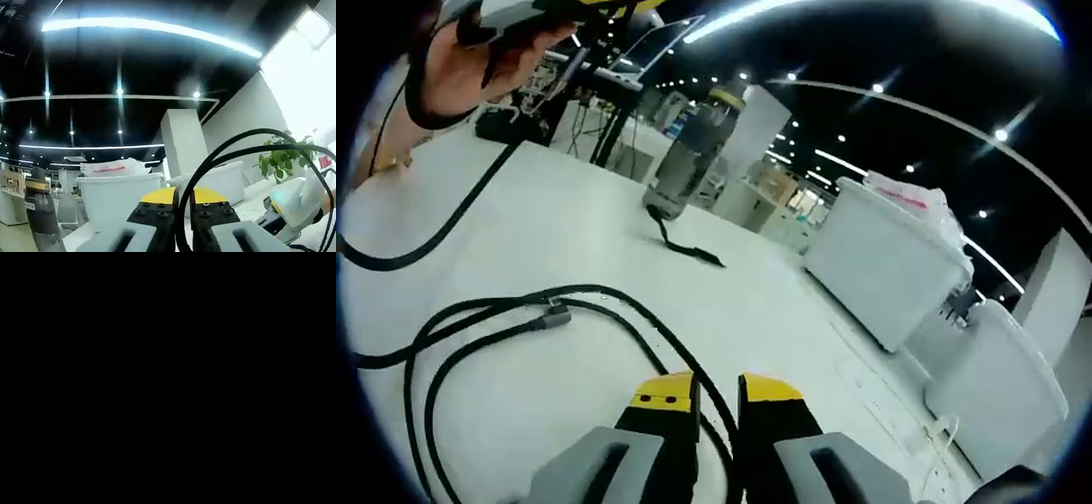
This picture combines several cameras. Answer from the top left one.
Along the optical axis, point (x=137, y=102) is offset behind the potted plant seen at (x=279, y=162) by 2.81 m.
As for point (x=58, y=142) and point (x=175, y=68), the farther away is point (x=58, y=142).
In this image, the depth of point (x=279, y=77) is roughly 2.04 m.
